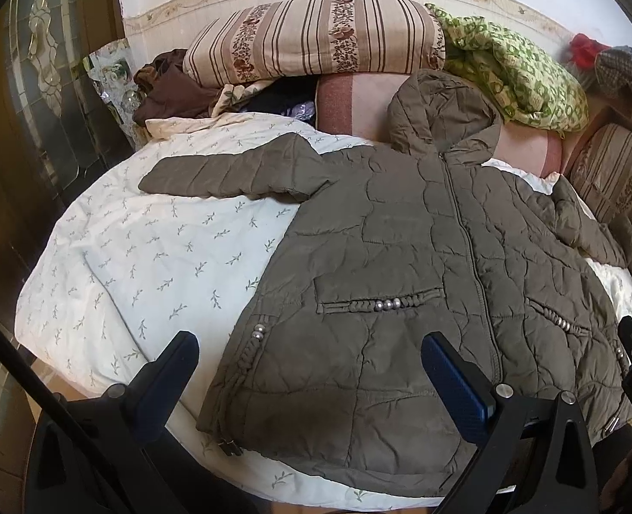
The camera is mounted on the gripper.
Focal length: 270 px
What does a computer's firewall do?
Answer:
It filters network traffic to block unwanted connections.
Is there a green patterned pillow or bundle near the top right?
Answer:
Yes, a green and white patterned one sits near the top right.
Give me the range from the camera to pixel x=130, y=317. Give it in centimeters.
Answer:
26.7
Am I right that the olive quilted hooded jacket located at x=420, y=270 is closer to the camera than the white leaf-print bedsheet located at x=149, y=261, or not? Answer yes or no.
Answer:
Yes.
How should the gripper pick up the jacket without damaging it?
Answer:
Pinch a thick fold of the quilted fabric gently and lift slowly, keeping clear of the zipper and beads.
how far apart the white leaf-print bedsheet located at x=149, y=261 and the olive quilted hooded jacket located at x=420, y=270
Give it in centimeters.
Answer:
36.7
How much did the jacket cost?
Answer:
I can't tell from the photo.
